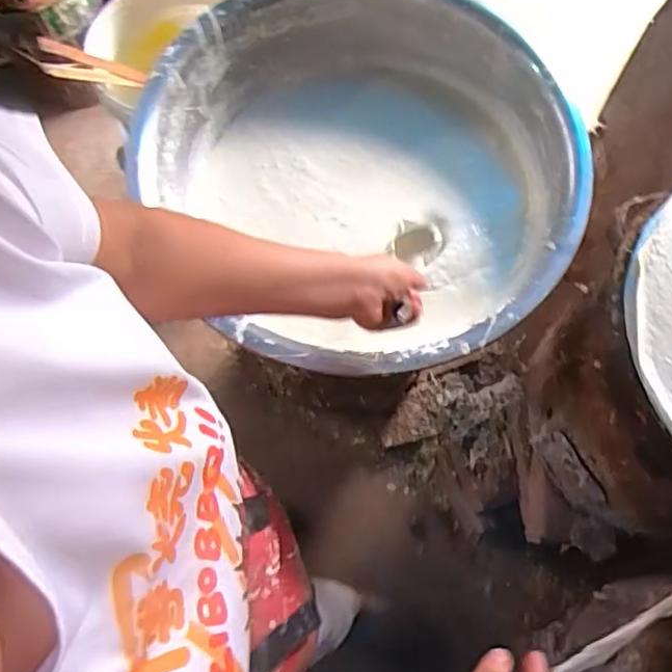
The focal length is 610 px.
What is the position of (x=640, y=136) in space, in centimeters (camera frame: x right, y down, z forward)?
(55.2, -36.2, 102.4)

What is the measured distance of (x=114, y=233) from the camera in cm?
45.2

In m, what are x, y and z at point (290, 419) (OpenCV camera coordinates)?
(-0.103, 0.197, 1.498)

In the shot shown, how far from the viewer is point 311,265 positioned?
0.520 metres

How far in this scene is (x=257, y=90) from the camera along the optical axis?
92.2 centimetres

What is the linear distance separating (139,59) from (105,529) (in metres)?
1.138

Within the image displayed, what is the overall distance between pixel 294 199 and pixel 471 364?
717 mm

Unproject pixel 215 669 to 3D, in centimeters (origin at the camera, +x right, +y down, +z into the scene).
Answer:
(-5.9, 16.7, 32.9)

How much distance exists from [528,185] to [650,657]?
0.593m

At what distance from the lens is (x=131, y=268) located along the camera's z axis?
460 millimetres

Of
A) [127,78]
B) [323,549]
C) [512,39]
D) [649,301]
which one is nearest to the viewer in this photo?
[649,301]

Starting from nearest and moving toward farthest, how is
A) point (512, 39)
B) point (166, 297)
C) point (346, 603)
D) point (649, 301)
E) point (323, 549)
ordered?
point (166, 297) < point (649, 301) < point (512, 39) < point (346, 603) < point (323, 549)

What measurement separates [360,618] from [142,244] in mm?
999

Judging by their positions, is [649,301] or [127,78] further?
[127,78]

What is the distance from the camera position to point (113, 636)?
28.5 cm

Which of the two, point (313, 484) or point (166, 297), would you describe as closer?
point (166, 297)

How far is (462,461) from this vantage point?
3.569 feet

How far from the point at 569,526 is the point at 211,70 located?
83.7 centimetres

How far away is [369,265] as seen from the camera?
1.819ft

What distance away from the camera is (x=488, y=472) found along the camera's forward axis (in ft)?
3.427

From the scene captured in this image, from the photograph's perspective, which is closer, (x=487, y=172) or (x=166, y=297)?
(x=166, y=297)

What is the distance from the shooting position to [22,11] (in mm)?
1654

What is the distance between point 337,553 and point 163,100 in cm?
102.2
